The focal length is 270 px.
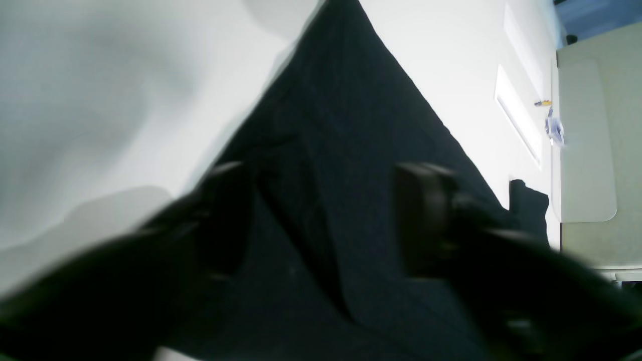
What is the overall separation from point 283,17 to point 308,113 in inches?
3.24

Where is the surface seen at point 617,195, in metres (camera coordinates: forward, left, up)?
(0.581, -0.632, -0.026)

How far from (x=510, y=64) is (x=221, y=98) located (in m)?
0.619

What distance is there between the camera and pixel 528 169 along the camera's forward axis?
1.711 feet

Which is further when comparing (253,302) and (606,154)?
(606,154)

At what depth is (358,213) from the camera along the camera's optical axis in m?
0.234

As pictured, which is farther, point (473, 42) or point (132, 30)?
point (473, 42)

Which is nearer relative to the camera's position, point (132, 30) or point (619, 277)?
point (132, 30)

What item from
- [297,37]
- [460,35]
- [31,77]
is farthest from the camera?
[460,35]

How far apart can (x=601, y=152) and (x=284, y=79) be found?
0.804m

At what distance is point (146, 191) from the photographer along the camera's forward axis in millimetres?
149

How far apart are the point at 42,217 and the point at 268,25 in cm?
18.6

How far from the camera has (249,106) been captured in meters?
0.192

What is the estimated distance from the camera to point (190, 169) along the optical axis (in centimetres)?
16.3

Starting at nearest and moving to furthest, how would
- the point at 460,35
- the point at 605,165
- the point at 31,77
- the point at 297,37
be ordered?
the point at 31,77
the point at 297,37
the point at 460,35
the point at 605,165

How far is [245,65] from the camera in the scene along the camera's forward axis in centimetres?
19.5

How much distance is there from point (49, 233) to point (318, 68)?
0.205 m

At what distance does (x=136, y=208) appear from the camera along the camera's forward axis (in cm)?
14.5

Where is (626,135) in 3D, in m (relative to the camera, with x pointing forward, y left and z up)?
(0.620, -0.698, 0.111)

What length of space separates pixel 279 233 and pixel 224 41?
139 mm

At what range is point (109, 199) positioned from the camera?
139 millimetres

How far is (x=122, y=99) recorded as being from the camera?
0.488ft

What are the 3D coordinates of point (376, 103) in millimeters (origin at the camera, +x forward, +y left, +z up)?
(275, -51, 81)
